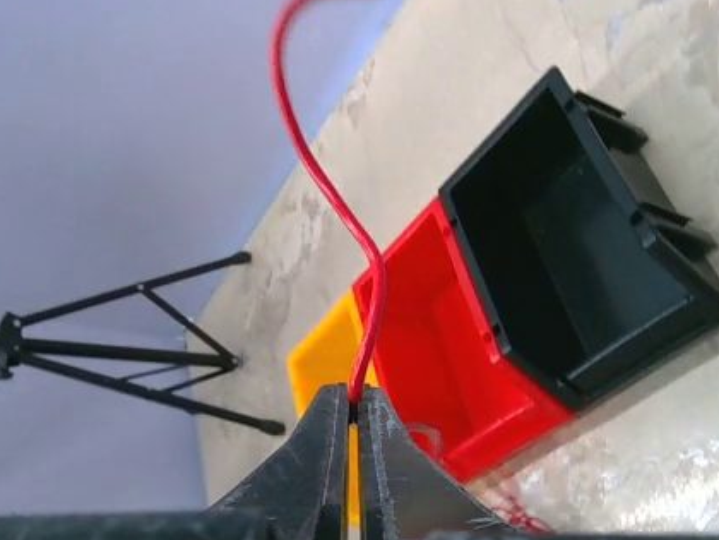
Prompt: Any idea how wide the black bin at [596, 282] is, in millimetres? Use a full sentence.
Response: To fit around the black bin at [596, 282], the fingers should spread 127 millimetres.

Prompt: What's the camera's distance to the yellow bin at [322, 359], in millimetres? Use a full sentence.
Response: In this image, the depth of the yellow bin at [322, 359] is roughly 639 millimetres.

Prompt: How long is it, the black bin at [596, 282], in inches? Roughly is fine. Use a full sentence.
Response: The actual length of the black bin at [596, 282] is close to 7 inches.

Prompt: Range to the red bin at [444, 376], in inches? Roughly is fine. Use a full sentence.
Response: Along the camera's viewing axis, the red bin at [444, 376] is 22 inches out.

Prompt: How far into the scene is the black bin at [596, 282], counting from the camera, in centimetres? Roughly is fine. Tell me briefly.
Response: The depth of the black bin at [596, 282] is 46 centimetres.

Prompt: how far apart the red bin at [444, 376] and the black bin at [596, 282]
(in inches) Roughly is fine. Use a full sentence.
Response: The direct distance between the red bin at [444, 376] and the black bin at [596, 282] works out to 6 inches.

